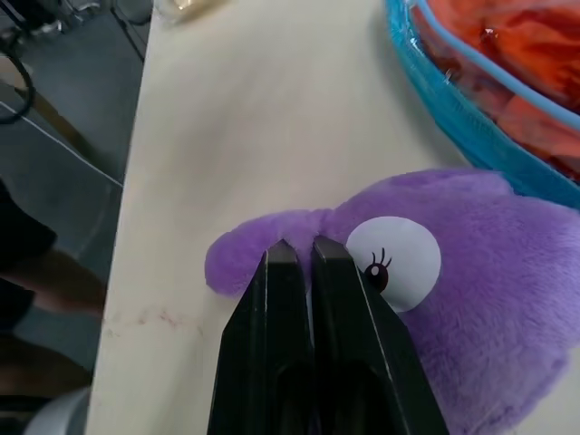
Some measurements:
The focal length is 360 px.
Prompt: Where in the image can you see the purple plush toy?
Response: (454,282)

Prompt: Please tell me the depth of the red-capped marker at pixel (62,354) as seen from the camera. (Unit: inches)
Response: red-capped marker not found

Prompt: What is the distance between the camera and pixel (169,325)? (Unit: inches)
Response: 6 inches

